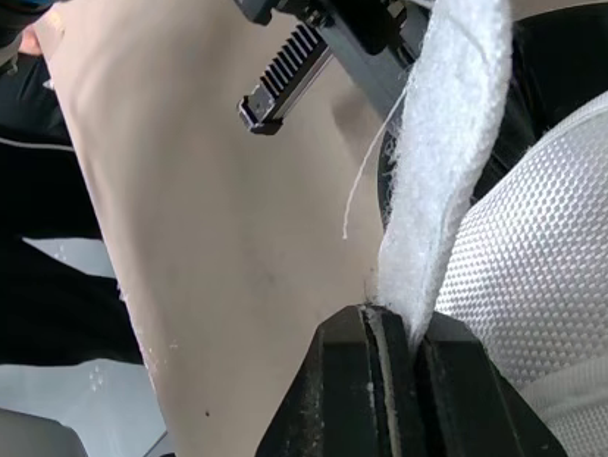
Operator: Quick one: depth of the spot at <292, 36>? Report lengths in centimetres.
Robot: Approximately 15.6 cm.
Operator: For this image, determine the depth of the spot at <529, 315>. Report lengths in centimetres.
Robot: Approximately 9.5 cm.
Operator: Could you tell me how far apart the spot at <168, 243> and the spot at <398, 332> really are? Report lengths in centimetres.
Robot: Approximately 17.6 cm.
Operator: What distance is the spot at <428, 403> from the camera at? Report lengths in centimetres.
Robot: Approximately 6.3 cm.
